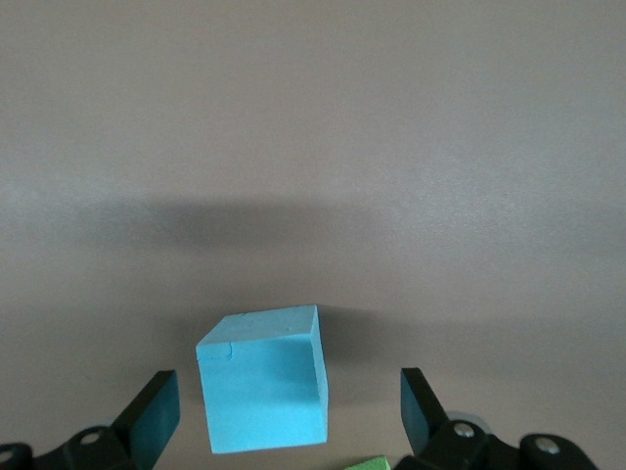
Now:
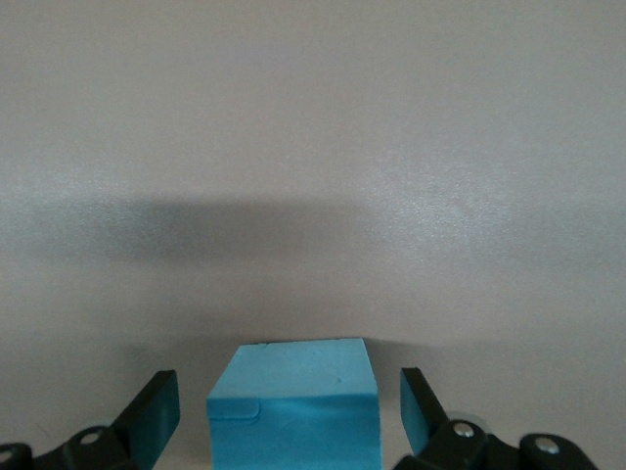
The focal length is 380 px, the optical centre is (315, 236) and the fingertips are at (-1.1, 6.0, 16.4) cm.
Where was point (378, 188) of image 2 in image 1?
[335, 193]
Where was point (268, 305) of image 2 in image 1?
[252, 282]
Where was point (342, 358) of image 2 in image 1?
[295, 317]
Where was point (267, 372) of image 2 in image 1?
[240, 329]
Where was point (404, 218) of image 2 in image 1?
[355, 216]
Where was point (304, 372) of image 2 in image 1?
[265, 327]
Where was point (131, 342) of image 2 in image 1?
[151, 310]
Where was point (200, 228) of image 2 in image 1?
[201, 223]
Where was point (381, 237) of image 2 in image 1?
[338, 230]
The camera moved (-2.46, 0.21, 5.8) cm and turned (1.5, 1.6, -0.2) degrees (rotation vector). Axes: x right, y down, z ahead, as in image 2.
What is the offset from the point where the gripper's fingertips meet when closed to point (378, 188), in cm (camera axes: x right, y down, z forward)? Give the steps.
Match in image 1: (335, 193)
Lens distortion: small
With the camera's turn undone = (335, 193) rotated by (-1.5, -1.6, 0.2) degrees = (324, 203)
Shift in x = 324 - 378 = -54 px
Pixels from centre = 324 - 315 = 9 px
Depth = (focal length × move right - pixels from centre × move ahead) / shift = (380 × (-2.46) - 9 × 5.8) / (-54) = (-934.8 - 52.2) / (-54) = -987 / (-54) = 18.3 cm
Right of the camera = (x - centre x) × depth / focal length = (378 - 315) × 18.3 / 380 = 3.0 cm
Down from the camera = (y - centre y) × depth / focal length = (188 - 236) × 18.3 / 380 = -2.3 cm
From the fingertips = (right, down, depth) - fingertips = (3.0, -2.3, 18.3) - (-1.1, 6.0, 16.4) = (4.1, -8.3, 1.9) cm
Between the fingers? no
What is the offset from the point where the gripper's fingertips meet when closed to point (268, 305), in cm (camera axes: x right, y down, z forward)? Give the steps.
Match in image 1: (252, 282)
Lens distortion: small
With the camera's turn undone = (252, 282) rotated by (-1.5, -1.6, 0.2) degrees = (241, 292)
Shift in x = 241 - 268 = -27 px
Pixels from centre = 241 - 315 = -74 px
Depth = (focal length × move right - pixels from centre × move ahead) / shift = (380 × (-2.46) - (-74) × 5.8) / (-27) = (-934.8 - (-429.2)) / (-27) = -505.6 / (-27) = 18.7 cm
Right of the camera = (x - centre x) × depth / focal length = (268 - 315) × 18.7 / 380 = -2.3 cm
Down from the camera = (y - centre y) × depth / focal length = (305 - 236) × 18.7 / 380 = 3.4 cm
From the fingertips = (right, down, depth) - fingertips = (-2.3, 3.4, 18.7) - (-1.1, 6.0, 16.4) = (-1.2, -2.6, 2.3) cm
Between the fingers? no
